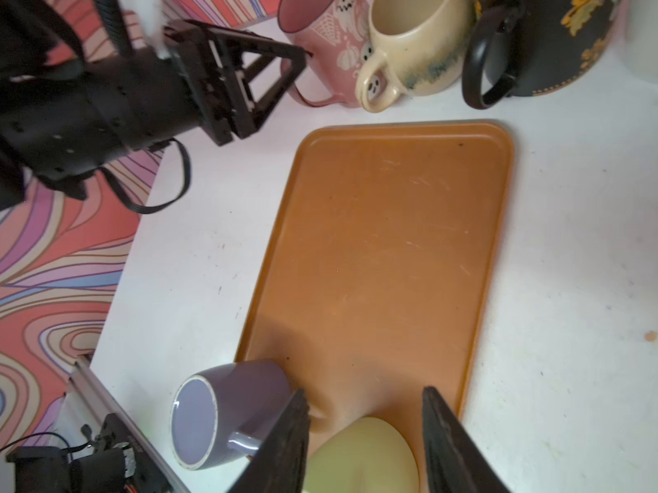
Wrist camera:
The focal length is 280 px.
Q: So how far away from us is the pink mug located at (325,26) in this picture? A rough figure will do.
A: Looks like 26 cm.
Q: Camera view: the brown tray located at (369,298) left or right of the gripper?
A: Right, judging by the image.
Q: How far do the fingertips need to slide left or right to match up with the beige mug located at (418,29)? A rough figure will do.
A: It's 5 cm to the right.
Q: how far sideways is the pink mug located at (325,26) from the tool tip
A rough figure will do.
A: Roughly 3 cm to the left for the pink mug located at (325,26).
Q: Determine the lateral and vertical displacement of the end effector required to align it with the handle located at (380,103) in the tool frame. A rough figure will do.
A: Move 3 cm to the right and 8 cm up to align with the handle located at (380,103).
Q: What side-to-side motion aligns the claw with the black mug located at (536,42)? A rough figure will do.
A: Just about 14 cm to the right.
Q: From the fingertips, how far forward (along the gripper axis) is the beige mug located at (418,29)? A rough figure will do.
A: That'd be 22 cm.
Q: how far till the fingertips are even with the handle located at (380,103)
A rough figure will do.
A: Around 27 cm forward.
